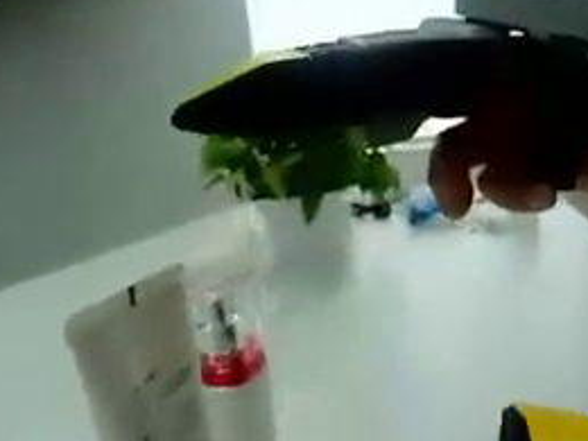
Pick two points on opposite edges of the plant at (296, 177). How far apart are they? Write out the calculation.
Physical span ≈ 36.5 cm
Edges: (207, 182), (397, 173)
Span in pixels = √((397 - 207)² + (182 - 173)²) = 190 px
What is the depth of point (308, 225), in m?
0.792
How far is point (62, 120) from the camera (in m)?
3.112
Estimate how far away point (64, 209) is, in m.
3.203
